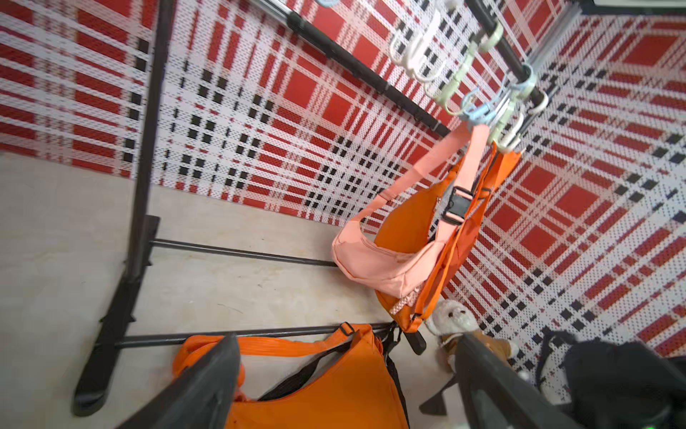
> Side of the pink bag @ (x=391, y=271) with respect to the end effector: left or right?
right
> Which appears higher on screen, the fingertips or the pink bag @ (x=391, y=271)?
the pink bag @ (x=391, y=271)
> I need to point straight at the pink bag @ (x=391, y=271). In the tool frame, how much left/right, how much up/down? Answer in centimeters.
right 9.5, then down 24.6
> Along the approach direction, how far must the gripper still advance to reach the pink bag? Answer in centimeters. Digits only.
33.8
